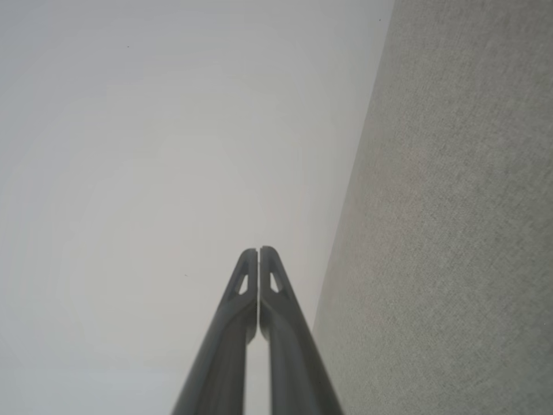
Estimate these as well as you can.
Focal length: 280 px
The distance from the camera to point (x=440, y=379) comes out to 20.8 centimeters.
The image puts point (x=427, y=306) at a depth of 22.1 centimeters.
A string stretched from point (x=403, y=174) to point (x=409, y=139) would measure 3.1 centimeters.
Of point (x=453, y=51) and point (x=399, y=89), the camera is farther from point (x=399, y=89).
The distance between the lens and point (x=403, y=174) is 26.0 centimeters.
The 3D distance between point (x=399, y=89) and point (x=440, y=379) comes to 24.4 centimeters.
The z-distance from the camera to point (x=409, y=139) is 25.2 centimeters.
